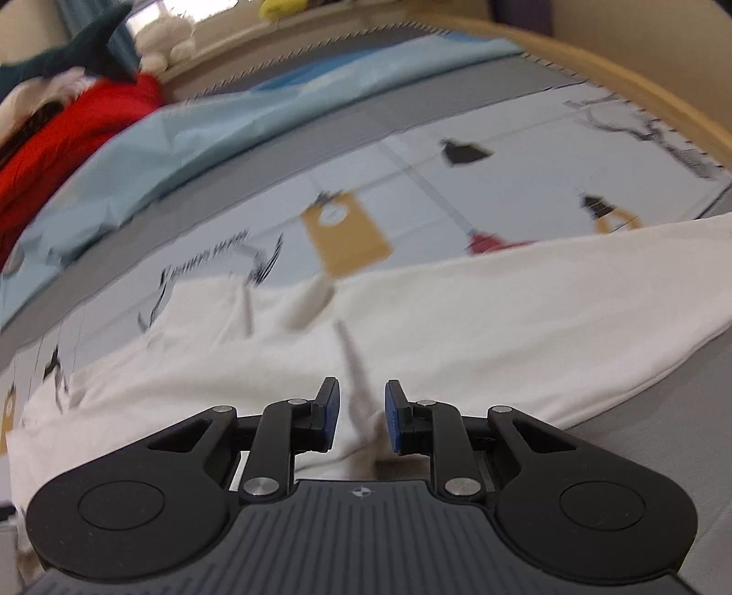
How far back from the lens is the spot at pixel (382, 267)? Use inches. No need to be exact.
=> 11
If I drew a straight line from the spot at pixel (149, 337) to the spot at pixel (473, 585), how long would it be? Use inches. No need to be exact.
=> 14
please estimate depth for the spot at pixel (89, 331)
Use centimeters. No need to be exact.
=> 35
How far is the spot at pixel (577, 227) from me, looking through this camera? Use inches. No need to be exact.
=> 10
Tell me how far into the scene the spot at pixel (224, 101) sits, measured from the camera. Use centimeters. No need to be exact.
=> 50
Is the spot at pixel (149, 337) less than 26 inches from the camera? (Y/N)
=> Y
